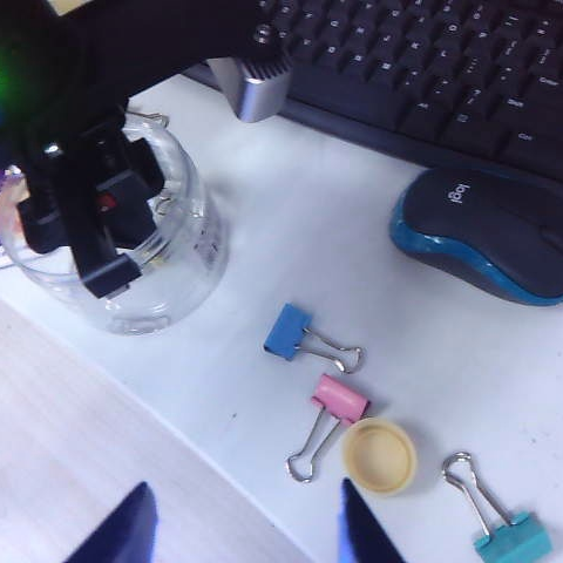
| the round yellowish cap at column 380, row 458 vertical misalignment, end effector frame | Down by 11 centimeters. |
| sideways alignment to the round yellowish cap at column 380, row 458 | Right by 4 centimeters. |
